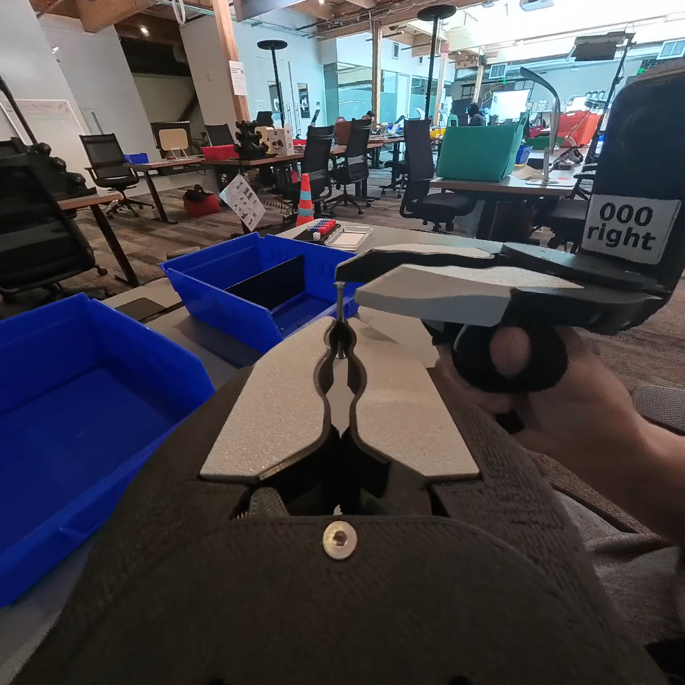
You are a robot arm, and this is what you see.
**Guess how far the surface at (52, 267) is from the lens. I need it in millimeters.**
1660 mm

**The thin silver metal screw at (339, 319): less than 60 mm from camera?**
nope

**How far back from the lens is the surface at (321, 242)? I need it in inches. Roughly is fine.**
32 in

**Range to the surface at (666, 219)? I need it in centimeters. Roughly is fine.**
13 cm

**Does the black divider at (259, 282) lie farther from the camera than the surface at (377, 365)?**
yep

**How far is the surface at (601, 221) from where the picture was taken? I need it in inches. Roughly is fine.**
6 in

